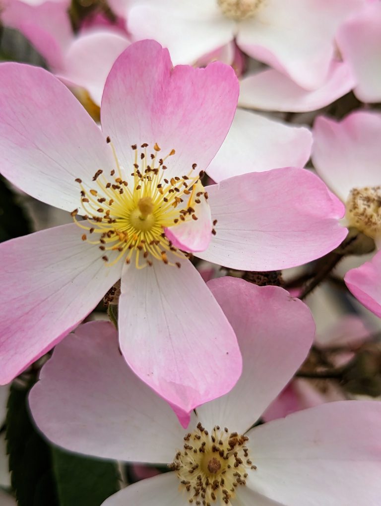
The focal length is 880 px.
### Give me the depth of the pale pink petal at (176, 335). Measure in millimetres. A rough figure will do. Answer in a sentence.
The pale pink petal at (176, 335) is at a depth of 143 millimetres.

### Camera distance of the cluster of stamen at (138, 208), in millimetres? A rough figure will do. Answer in a sentence.
Looking through the camera, the cluster of stamen at (138, 208) is about 153 millimetres away.

### Which of the surface at (307, 47) and the flower center disc at (212, 465) is at the greater distance from the camera? Answer in a sentence.
When the surface at (307, 47) and the flower center disc at (212, 465) are compared by camera distance, the farther is the surface at (307, 47).

### Estimate how far from the lens the surface at (152, 212) is. Measure in millimetres. A rough figure will do. Answer in a sentence.
Judging by eye, the surface at (152, 212) is 153 millimetres from the camera.

### I want to know how far the surface at (150, 118) is from the camera. Measure in millimetres. A rough figure will do. Answer in a sentence.
The depth at the surface at (150, 118) is 148 millimetres.

### Tell me the distance between the camera and the surface at (273, 326). Measure in millimetres. A rough figure will do. Answer in a sentence.
The camera is separated from the surface at (273, 326) by 148 millimetres.

